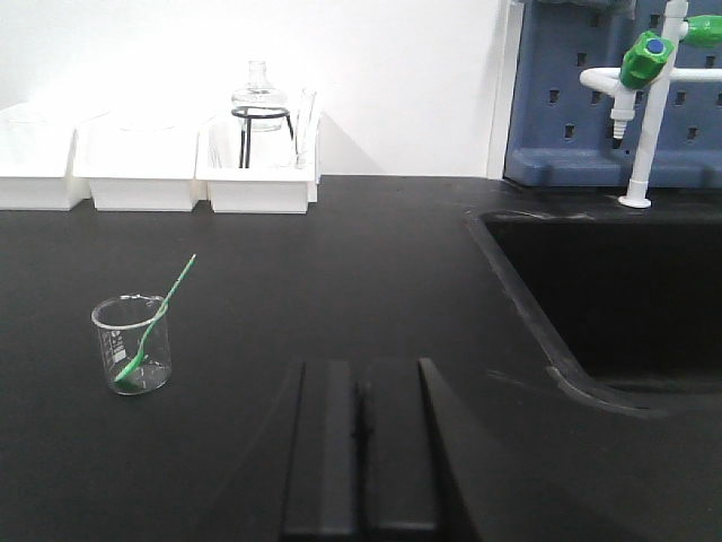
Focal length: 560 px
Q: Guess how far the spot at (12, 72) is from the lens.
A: 0.883 m
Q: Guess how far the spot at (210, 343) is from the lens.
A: 0.464 m
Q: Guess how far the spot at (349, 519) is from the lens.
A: 0.075 m
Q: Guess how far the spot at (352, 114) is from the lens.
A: 0.922 m
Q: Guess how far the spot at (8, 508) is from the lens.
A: 0.309 m
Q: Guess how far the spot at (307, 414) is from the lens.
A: 0.097 m
